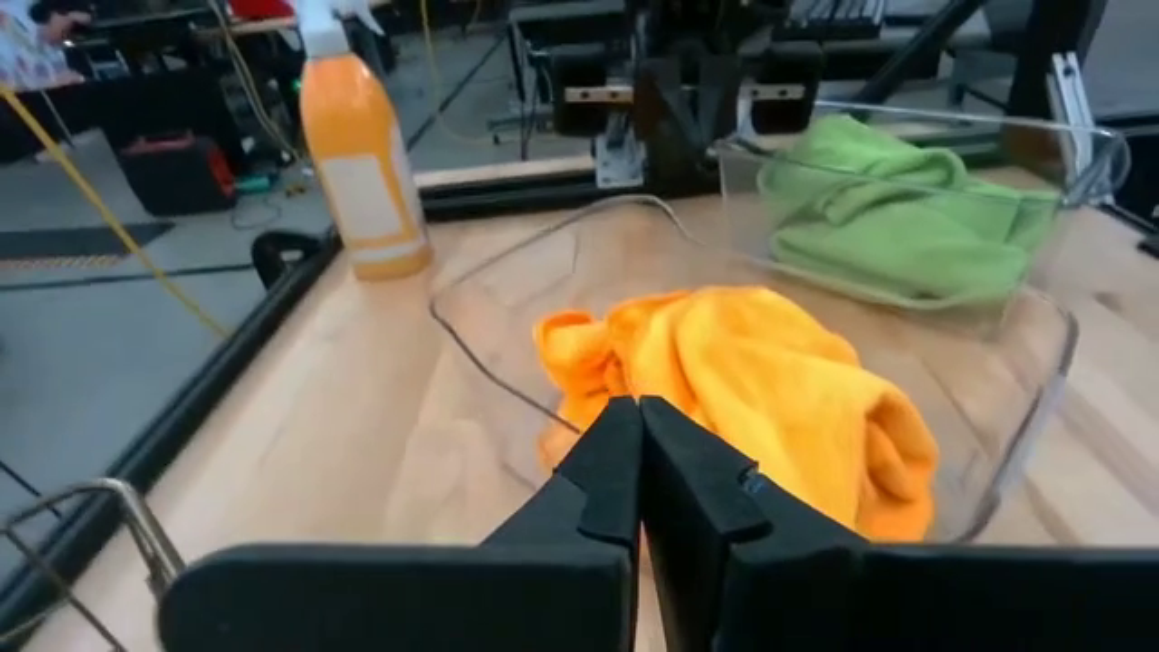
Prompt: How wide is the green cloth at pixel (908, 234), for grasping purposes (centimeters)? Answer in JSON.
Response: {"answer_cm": 11.8}

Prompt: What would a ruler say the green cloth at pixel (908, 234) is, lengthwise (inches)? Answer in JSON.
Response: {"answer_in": 7.7}

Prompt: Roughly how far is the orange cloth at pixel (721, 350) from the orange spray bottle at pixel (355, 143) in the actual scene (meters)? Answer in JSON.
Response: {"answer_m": 0.381}

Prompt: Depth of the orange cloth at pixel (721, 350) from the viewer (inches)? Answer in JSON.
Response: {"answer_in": 10.7}

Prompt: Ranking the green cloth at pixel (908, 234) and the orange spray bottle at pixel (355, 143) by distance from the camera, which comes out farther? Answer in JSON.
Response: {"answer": "orange spray bottle"}

